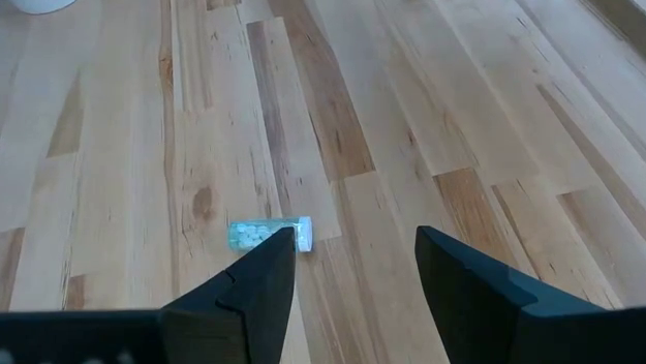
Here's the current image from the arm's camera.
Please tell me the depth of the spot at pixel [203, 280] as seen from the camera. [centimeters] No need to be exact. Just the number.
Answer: 26
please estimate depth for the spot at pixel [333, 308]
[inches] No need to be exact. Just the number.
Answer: 10
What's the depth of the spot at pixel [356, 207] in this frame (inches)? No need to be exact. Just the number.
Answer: 11
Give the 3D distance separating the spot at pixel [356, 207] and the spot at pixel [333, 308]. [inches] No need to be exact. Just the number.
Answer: 3
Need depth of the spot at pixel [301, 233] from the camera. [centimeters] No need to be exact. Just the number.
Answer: 25
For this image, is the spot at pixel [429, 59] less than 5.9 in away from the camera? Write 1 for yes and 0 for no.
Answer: 0
